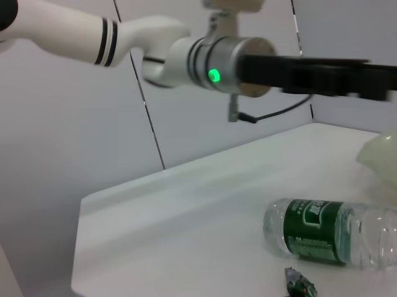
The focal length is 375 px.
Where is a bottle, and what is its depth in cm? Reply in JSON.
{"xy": [328, 237], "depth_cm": 35.8}
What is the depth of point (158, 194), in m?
0.722
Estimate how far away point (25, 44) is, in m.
0.767
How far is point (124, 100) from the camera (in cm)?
84.1
